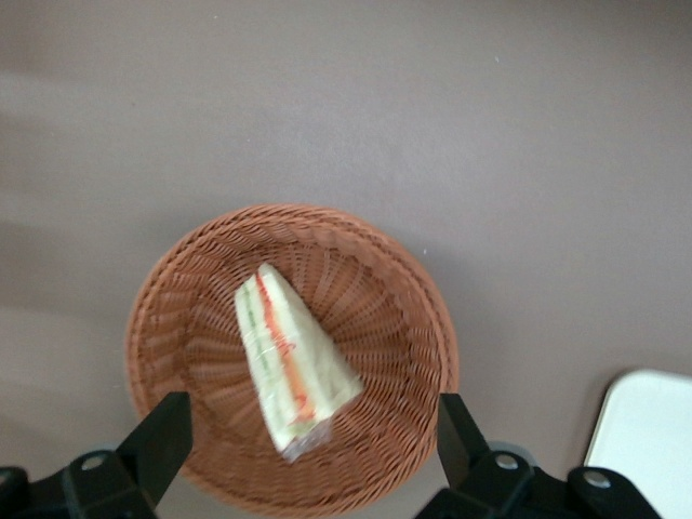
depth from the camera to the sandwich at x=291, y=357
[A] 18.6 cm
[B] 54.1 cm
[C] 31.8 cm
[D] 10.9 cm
C
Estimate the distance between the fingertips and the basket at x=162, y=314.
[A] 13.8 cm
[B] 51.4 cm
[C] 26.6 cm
C
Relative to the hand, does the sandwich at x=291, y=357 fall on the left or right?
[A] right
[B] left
B
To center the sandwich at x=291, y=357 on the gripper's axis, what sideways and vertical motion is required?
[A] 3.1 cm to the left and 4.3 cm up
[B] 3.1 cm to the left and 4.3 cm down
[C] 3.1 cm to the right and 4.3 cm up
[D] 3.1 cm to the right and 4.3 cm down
B
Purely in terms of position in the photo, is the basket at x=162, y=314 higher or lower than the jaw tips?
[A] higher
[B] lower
A
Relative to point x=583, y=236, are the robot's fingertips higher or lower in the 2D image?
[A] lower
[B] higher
A
